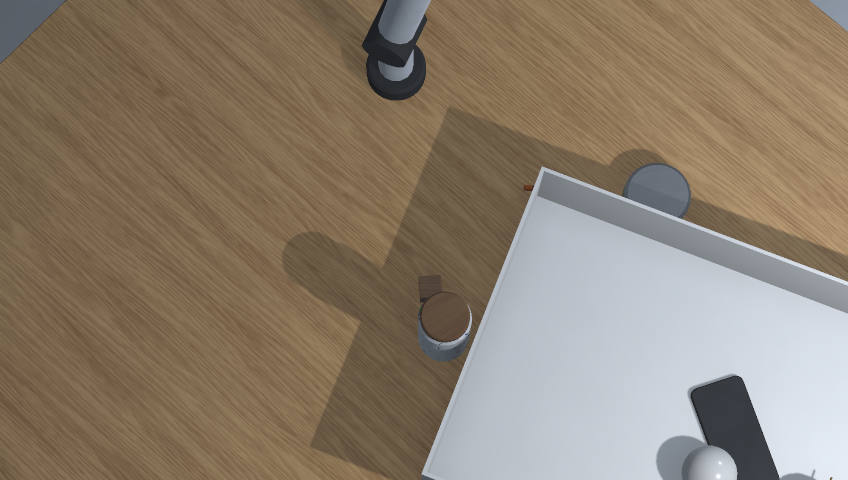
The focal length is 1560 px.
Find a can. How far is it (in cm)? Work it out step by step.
Position in the image: (659, 189)
Endpoints: (631, 175), (690, 197)
Size in pixels = sqrt((690 - 631)^2 + (197 - 175)^2) = 63 px
Actual size: about 8.0 cm
Depth = focal length * actual size / size in pixels = 1560 * 8.0 / 63 = 198.1 cm
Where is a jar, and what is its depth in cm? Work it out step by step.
Position in the image: (444, 326)
Endpoints: (418, 326), (470, 326)
Size in pixels = 470 - 418 = 52 px
Actual size: about 6.1 cm
Depth = focal length * actual size / size in pixels = 1560 * 6.1 / 52 = 183.0 cm
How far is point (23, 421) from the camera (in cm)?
195.1
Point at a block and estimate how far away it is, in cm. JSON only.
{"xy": [429, 286], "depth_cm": 196.3}
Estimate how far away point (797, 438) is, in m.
1.945
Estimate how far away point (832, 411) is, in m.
1.953
